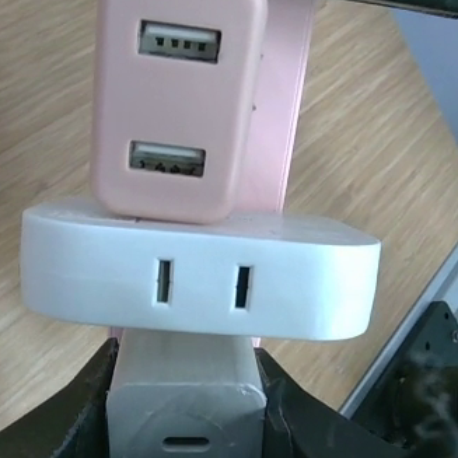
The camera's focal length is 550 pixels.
Question: Suppose the pink charger gets packed so it sits right over the white two-slot adapter. In the photo, does the pink charger move right or left?
Answer: right

Question: From the viewpoint of someone facing the lens, which side is the pink charger on when compared to the white two-slot adapter, left or right?
Answer: right

